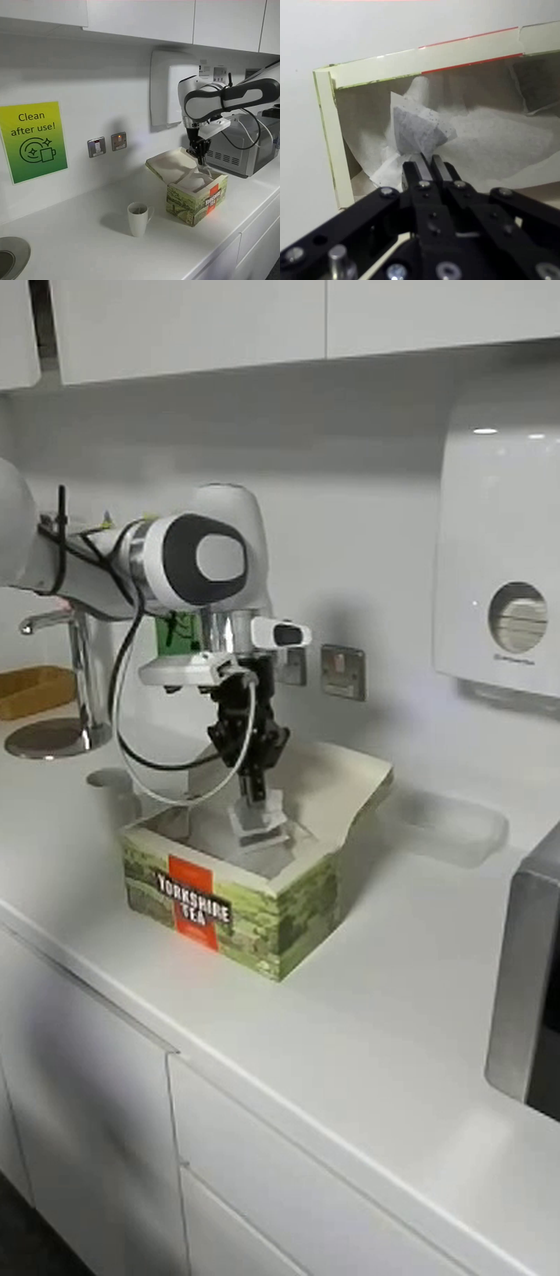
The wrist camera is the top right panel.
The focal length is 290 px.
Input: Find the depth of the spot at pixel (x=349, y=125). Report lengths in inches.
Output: around 9.7 inches
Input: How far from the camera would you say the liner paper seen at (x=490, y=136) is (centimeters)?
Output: around 25.8 centimeters
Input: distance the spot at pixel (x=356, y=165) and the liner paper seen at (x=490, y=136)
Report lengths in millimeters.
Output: around 125 millimeters
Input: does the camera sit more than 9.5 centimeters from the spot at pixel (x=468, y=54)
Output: yep
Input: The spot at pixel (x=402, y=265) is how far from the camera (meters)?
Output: around 0.086 meters
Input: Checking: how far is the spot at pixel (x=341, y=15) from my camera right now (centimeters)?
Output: around 32.9 centimeters
